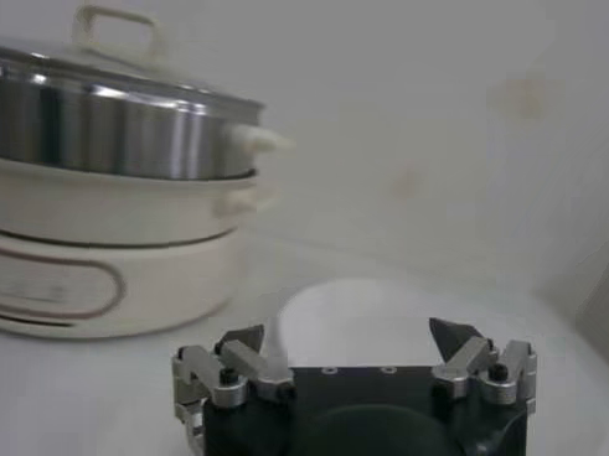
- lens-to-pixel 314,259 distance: 26 inches.
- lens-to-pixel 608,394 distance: 16 inches.
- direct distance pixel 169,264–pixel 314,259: 13 inches.
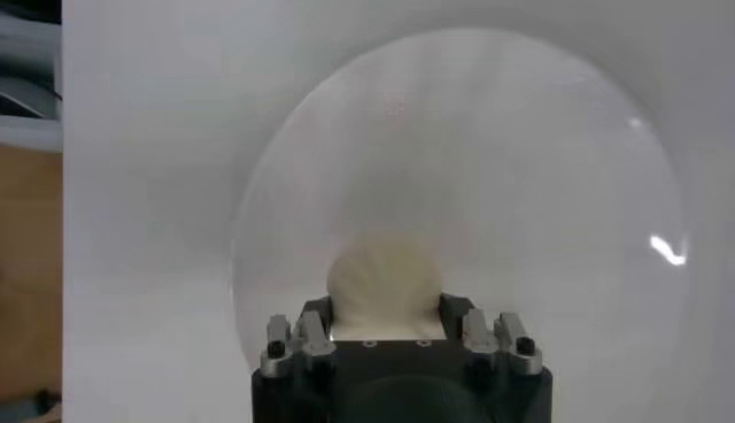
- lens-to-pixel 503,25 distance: 10 inches.
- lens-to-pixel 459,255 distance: 10 inches.
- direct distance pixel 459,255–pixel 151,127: 9 inches.
